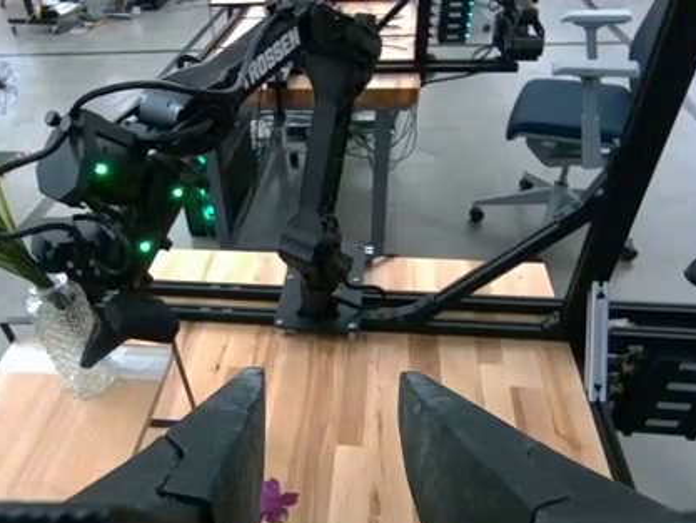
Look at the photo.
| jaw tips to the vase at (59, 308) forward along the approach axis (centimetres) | 37.0 |
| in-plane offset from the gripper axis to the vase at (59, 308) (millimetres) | 225 left and 117 down |
